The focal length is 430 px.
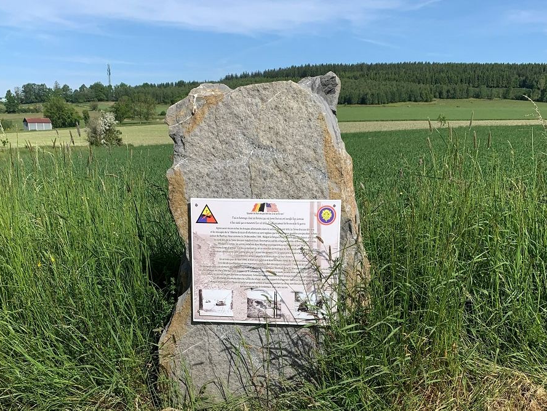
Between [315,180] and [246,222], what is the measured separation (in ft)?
1.66

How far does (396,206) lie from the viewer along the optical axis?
297cm

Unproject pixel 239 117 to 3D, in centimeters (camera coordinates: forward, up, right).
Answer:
(273, 56, -22)

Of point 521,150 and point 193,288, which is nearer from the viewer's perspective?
point 193,288

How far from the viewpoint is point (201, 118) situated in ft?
9.02

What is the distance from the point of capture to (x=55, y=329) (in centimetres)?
291

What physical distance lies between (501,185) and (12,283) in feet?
13.0

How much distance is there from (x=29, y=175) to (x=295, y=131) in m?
2.70

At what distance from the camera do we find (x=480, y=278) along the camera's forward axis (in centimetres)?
292

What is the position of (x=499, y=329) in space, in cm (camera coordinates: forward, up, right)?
(281, -82, 149)

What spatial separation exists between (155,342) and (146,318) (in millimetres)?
183

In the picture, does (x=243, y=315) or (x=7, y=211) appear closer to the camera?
(x=243, y=315)

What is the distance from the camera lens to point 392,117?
5390 cm

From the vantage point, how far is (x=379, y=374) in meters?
2.33

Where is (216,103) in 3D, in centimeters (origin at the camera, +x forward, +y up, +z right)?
(274, 65, -37)

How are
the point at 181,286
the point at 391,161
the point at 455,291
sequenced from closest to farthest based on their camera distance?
the point at 455,291 → the point at 181,286 → the point at 391,161

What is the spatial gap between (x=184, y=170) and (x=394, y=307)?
1.53 meters

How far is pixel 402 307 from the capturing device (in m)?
2.64

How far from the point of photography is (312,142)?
2640mm

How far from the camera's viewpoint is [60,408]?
2.70m

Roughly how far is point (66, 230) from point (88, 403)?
120cm

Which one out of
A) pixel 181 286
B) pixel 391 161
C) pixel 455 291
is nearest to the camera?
pixel 455 291

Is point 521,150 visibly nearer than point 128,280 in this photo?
No
